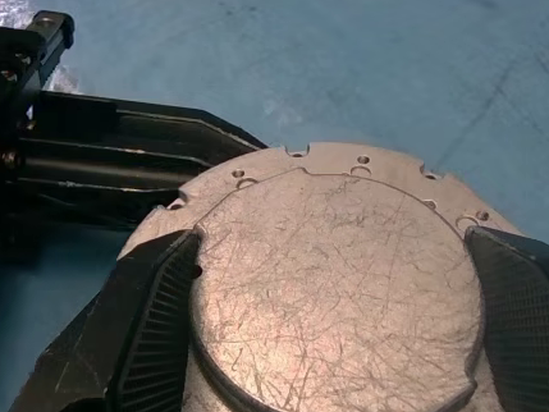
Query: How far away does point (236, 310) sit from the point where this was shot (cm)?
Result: 9.1
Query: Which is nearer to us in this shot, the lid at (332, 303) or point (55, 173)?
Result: lid at (332, 303)
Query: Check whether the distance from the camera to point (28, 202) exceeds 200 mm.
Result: Nope
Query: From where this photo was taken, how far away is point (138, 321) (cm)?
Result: 7.3
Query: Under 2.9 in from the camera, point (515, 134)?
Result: Nope
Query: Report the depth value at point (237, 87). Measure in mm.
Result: 202
